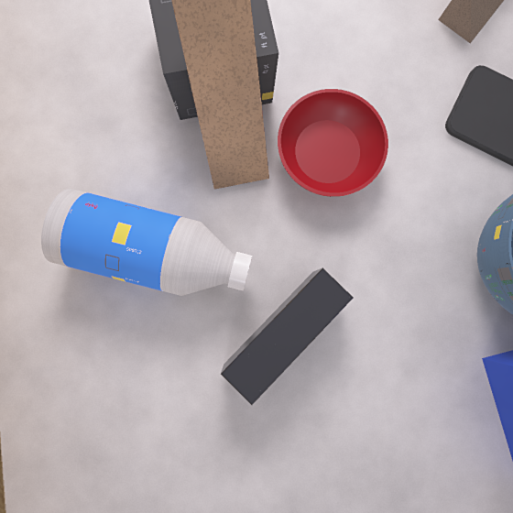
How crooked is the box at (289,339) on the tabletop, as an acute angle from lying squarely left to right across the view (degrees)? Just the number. 46
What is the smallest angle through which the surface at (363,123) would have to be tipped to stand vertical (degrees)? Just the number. 38
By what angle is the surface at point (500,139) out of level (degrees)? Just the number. 0
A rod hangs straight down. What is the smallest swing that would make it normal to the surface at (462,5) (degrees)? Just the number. 90
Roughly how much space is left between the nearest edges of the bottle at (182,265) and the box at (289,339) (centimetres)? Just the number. 3.2
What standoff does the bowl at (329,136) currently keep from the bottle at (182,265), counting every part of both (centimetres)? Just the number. 7.3
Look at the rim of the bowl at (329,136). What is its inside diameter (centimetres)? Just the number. 9.0
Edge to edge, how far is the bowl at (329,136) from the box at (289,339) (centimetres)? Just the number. 6.3
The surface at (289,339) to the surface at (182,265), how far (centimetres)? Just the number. 10.0
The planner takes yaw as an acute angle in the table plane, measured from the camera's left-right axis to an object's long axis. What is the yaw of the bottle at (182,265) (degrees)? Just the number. 14
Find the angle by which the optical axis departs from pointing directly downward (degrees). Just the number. 6
